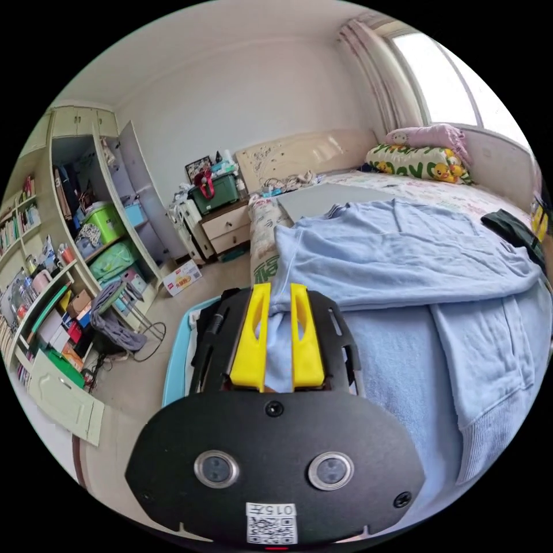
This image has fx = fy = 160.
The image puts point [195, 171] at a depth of 2.0 m.
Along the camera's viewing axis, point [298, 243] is 0.4 m out.
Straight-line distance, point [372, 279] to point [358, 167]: 3.1 m.
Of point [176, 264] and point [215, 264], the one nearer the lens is point [215, 264].
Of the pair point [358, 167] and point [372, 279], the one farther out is point [358, 167].
